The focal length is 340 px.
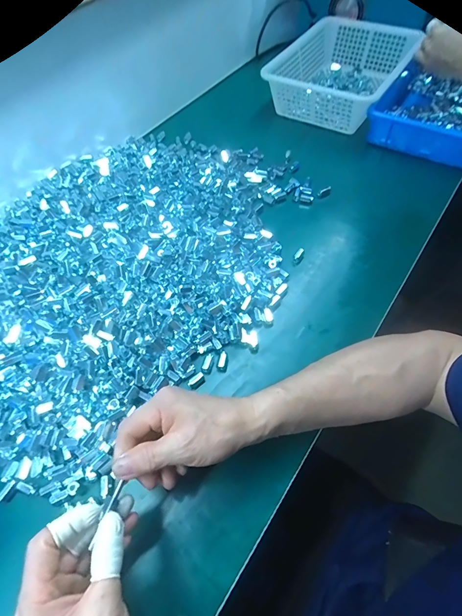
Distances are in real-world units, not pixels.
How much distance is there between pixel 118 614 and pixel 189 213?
1.610 feet

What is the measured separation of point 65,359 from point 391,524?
459 millimetres

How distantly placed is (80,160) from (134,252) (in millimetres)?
273

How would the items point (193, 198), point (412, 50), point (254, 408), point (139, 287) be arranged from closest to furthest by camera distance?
point (254, 408), point (139, 287), point (193, 198), point (412, 50)

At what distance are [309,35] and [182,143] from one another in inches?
14.56

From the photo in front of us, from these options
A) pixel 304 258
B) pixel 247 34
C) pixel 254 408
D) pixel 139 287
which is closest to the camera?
pixel 254 408

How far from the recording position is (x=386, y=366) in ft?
1.157

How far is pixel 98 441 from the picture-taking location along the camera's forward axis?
1.224 feet

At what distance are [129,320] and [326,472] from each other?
0.394 metres

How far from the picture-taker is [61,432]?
38.0cm

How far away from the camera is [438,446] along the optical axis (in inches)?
24.65

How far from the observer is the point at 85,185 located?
1.827ft

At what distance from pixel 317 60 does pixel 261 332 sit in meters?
0.699

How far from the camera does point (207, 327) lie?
43.6 centimetres

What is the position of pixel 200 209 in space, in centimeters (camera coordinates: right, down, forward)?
(-5.0, -16.5, 57.7)

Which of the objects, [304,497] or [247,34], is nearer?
[304,497]

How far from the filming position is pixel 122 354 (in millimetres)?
409

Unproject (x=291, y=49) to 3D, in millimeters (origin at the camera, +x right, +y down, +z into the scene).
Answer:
(127, -542, 724)

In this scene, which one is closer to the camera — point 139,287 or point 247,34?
point 139,287

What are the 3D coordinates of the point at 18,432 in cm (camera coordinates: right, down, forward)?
(-23.5, 13.8, 38.2)

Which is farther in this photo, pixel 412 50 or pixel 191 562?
pixel 412 50

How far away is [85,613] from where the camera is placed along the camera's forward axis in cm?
23.1

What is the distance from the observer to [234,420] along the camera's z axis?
304 mm
